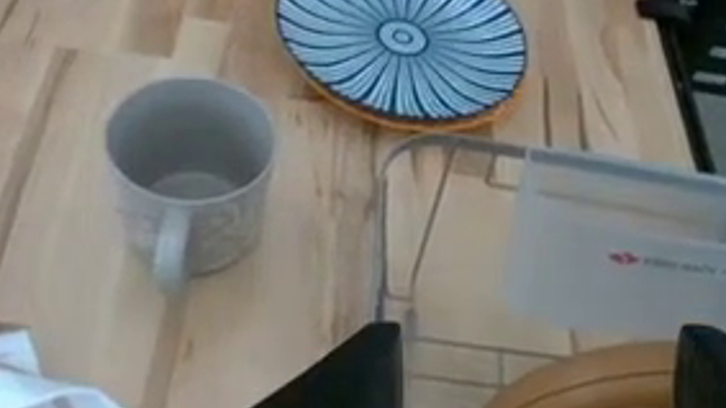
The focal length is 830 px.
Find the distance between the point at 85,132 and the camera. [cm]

63.2 cm, roughly.

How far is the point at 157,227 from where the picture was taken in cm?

Somewhere near 50.9 cm.

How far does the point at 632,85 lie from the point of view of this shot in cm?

Maybe 76.9 cm.

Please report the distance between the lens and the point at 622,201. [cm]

The camera is 50.4 cm from the point at 622,201.

